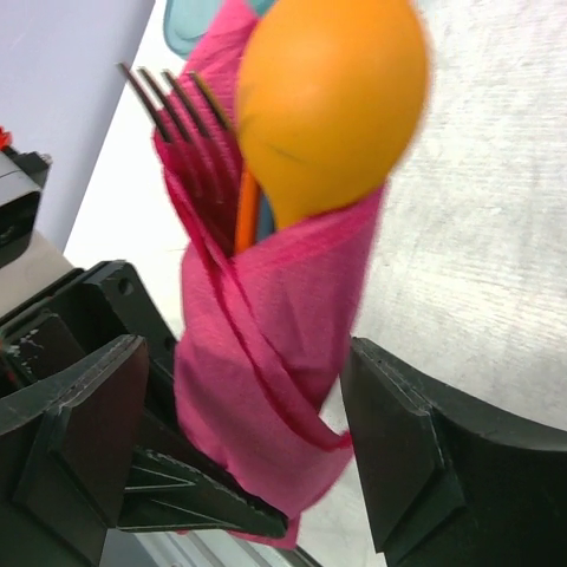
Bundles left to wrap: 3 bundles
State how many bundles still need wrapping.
3 bundles
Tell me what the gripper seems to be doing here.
It seems to be handling a bundle of utensils wrapped in pink cloth.
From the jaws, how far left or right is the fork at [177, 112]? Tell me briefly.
Roughly 0.5 inches to the left.
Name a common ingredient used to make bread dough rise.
Yeast
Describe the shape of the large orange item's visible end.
Rounded oval
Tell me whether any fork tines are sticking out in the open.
Yes, the tines of a fork are sticking out.
